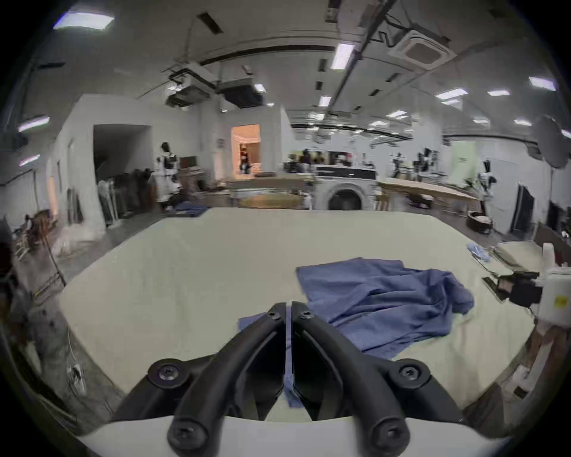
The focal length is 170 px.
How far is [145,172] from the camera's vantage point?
3.076m

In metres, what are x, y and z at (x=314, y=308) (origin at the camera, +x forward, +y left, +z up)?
(0.344, -0.063, -0.174)

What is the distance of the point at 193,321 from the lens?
0.963 feet

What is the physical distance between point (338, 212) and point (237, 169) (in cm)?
599.1

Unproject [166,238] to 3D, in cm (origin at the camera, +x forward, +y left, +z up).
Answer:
(65.9, 55.4, -4.2)

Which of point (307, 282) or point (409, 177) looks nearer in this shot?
point (307, 282)

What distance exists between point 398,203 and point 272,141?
15.437 ft

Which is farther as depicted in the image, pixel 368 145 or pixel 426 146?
pixel 368 145

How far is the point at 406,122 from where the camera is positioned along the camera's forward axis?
5.161 meters

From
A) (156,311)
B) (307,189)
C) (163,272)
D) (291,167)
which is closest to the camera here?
(156,311)

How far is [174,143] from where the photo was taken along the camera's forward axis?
4.060 m

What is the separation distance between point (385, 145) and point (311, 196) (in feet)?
24.077

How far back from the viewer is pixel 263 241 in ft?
2.194

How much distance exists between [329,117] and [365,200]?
703.4cm

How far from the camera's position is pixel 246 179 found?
4.986 feet

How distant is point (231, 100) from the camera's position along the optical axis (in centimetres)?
428.0

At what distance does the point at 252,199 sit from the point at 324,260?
1648mm

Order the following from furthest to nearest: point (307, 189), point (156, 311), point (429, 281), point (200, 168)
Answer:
point (200, 168)
point (307, 189)
point (429, 281)
point (156, 311)

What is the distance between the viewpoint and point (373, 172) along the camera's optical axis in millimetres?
1374

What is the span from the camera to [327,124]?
6.588 metres

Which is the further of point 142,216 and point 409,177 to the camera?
point 409,177

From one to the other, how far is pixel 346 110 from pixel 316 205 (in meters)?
7.356

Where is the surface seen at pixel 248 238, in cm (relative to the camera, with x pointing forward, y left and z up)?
(68.6, 15.4, -3.9)
